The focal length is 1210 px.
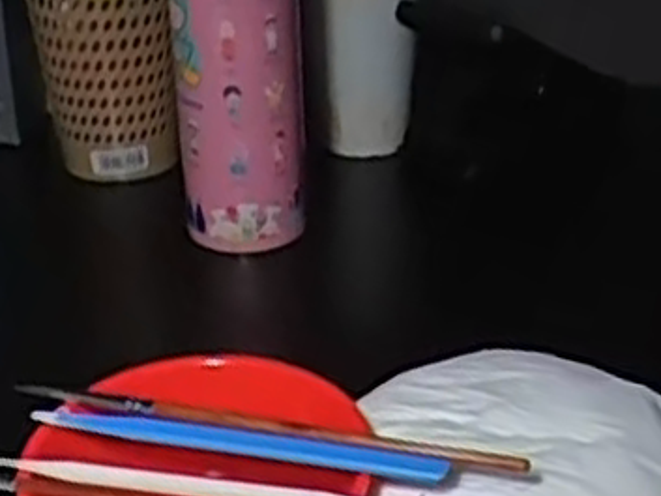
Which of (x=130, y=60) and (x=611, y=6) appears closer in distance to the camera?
(x=130, y=60)

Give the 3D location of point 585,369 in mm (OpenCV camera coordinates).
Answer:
(93, 44, 441)

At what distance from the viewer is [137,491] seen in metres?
0.37

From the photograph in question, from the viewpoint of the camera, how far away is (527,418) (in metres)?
0.41

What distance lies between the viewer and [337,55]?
68.2 cm

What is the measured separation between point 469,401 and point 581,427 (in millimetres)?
40

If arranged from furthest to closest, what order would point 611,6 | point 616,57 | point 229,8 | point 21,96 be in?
point 616,57
point 611,6
point 21,96
point 229,8

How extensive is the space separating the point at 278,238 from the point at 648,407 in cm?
24.5

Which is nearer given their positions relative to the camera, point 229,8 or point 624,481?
point 624,481

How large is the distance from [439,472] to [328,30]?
0.35 meters

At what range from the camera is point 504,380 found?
0.43m

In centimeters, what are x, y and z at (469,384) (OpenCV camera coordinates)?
(4.9, 4.9, 43.0)

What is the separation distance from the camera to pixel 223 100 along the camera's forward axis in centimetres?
57.6

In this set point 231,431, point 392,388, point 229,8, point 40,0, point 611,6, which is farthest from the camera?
point 611,6

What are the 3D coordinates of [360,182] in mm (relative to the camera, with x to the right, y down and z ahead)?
(18, -40, 734)

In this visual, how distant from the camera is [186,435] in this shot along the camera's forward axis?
39.4cm

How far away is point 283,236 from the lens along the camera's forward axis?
614 millimetres

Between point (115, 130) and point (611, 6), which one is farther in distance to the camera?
point (611, 6)

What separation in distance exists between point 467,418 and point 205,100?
0.769 ft

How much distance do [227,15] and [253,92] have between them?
4.0cm

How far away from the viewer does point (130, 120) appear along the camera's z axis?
0.68m

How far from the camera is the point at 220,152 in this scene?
592 mm

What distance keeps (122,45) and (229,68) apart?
0.11 metres
